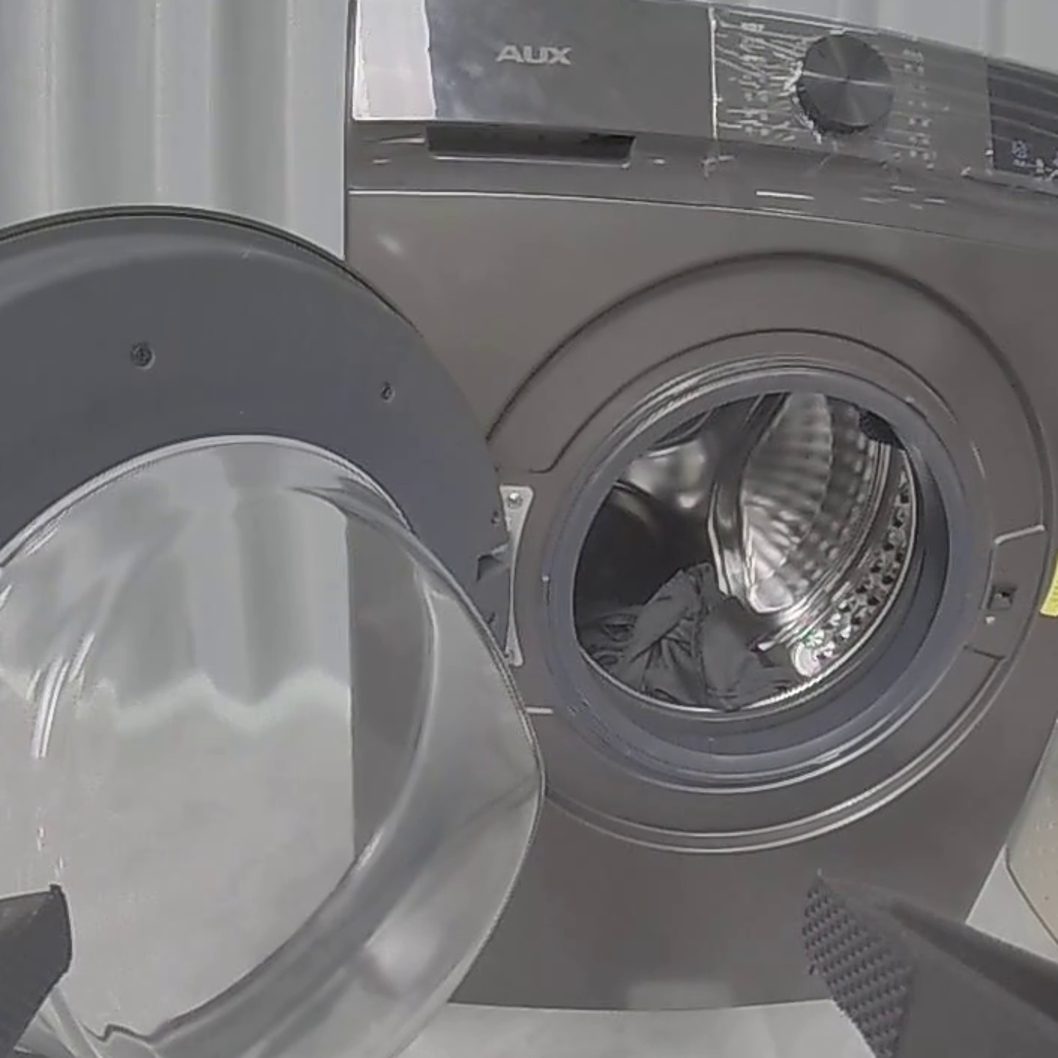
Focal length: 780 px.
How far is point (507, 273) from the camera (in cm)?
45.9
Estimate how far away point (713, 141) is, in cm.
41.5
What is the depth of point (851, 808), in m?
0.570
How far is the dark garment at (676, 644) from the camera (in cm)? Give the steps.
Real span ≈ 11.6 cm
Edge pixels: (648, 600), (717, 709)
Span in pixels = √((717 - 648)² + (709 - 600)²) = 129 px
Distance = focal length · real span / span in pixels = 780 · 11.6 / 129 = 70.1 cm
